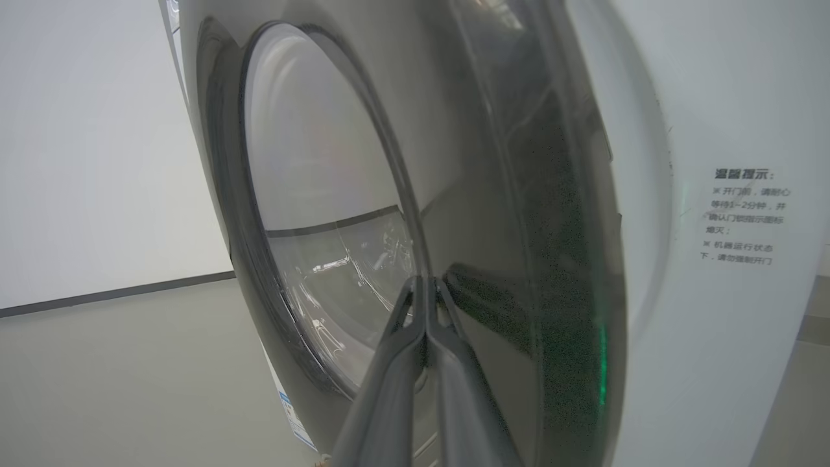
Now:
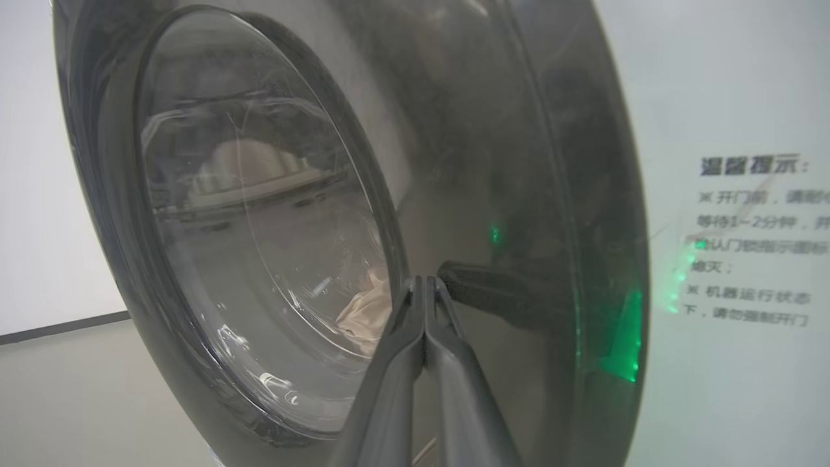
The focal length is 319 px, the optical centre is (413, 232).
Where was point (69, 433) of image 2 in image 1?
[162, 377]
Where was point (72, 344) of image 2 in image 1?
[150, 304]
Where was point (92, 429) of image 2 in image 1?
[182, 373]
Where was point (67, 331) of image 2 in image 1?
[144, 294]
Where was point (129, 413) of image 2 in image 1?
[212, 362]
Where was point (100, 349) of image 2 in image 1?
[177, 310]
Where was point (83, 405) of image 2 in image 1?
[171, 354]
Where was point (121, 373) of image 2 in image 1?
[199, 330]
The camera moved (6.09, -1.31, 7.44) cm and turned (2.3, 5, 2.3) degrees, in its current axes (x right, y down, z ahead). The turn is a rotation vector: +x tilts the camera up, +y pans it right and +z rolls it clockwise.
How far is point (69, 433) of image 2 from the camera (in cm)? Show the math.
In image 1: (162, 377)
Lens distortion: too large to triangulate
Estimated depth ≈ 66.5 cm
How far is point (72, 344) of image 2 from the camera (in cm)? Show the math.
In image 1: (150, 304)
Lens distortion: too large to triangulate
Estimated depth ≈ 109.3 cm
